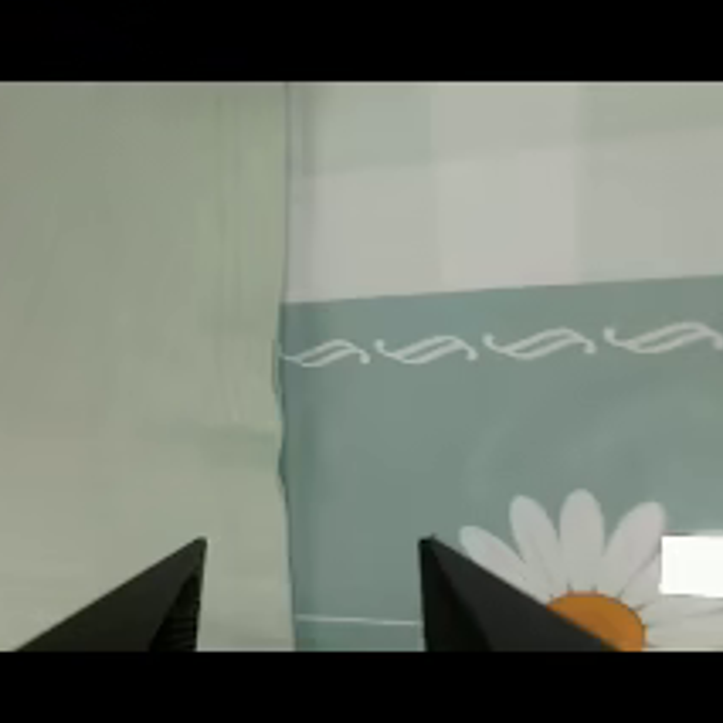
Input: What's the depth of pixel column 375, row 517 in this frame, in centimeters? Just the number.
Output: 30.4
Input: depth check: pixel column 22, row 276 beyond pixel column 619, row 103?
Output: yes
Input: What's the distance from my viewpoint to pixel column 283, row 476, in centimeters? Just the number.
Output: 30.6
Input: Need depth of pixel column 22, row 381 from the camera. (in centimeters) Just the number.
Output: 31.7
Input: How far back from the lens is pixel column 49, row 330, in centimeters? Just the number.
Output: 30.3
